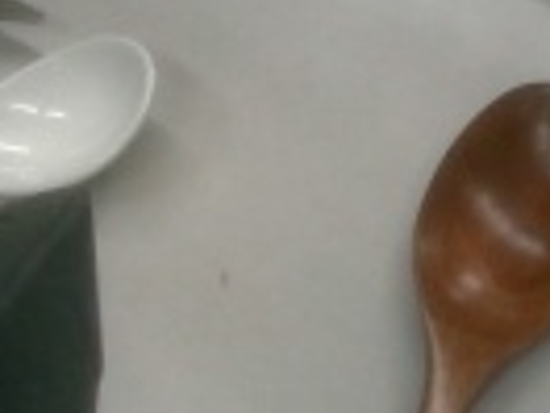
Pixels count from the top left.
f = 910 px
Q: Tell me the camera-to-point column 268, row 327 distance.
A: Approximately 8.1 inches
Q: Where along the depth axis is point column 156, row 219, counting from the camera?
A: Approximately 8.9 inches
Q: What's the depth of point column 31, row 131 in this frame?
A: Approximately 9.2 inches
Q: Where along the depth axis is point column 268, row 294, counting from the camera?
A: Approximately 8.3 inches
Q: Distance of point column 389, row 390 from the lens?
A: Approximately 7.7 inches
